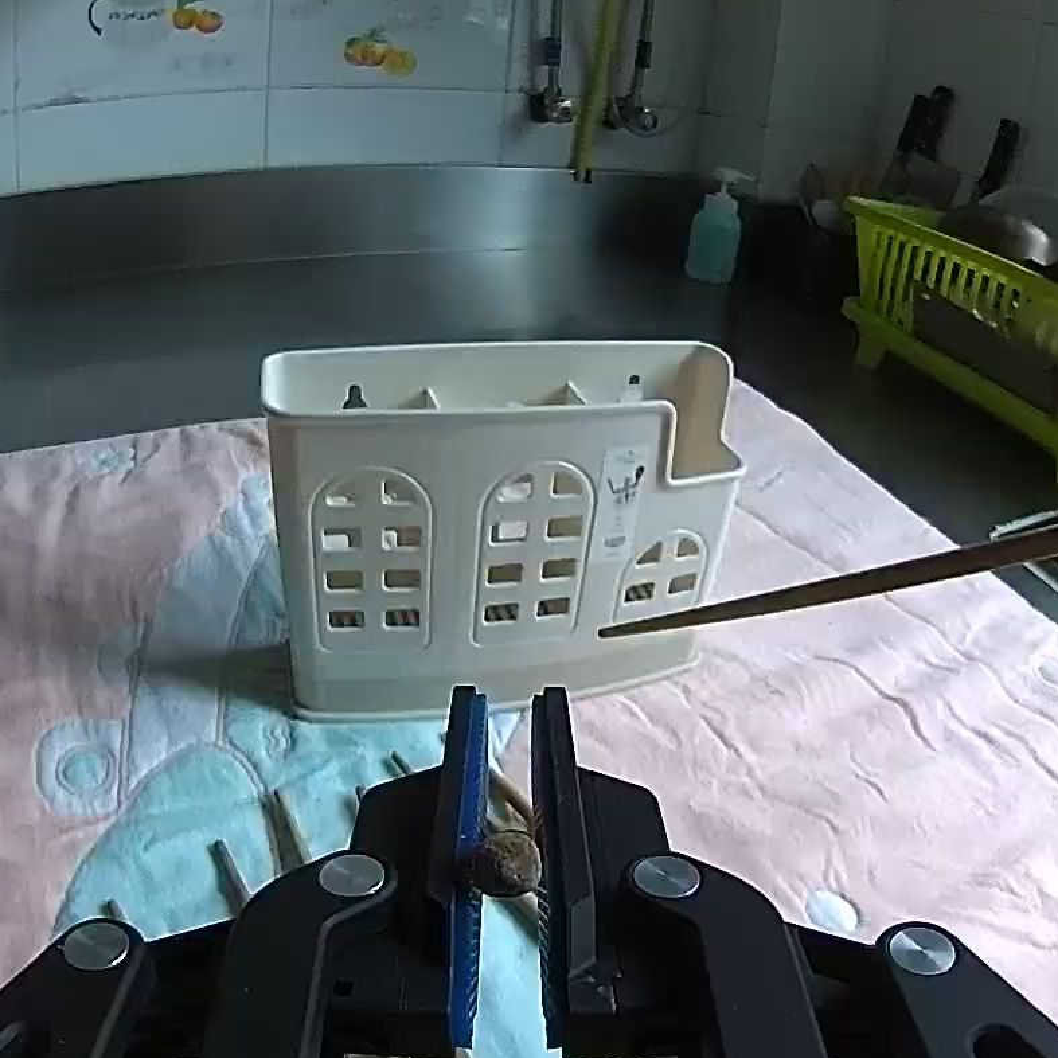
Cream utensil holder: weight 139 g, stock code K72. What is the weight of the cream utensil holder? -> The cream utensil holder weighs 139 g.
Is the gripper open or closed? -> The gripper is partly open, with a narrow gap between its jaws.
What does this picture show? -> It shows a gripper in front of a cream utensil holder on a patterned cloth in a kitchen.
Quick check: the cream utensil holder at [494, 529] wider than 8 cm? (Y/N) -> Y
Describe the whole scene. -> A black gripper reaches towards a cream plastic utensil holder standing on a pink and blue cloth, with several thin sticks lying nearby and another stick coming in from the right. Behind it are a metal counter, a pump bottle and a yellow-green dish rack holding kitchen items. The wall at the back is tiled and has fruit pictures and pipes on it.
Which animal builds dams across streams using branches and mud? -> The beaver
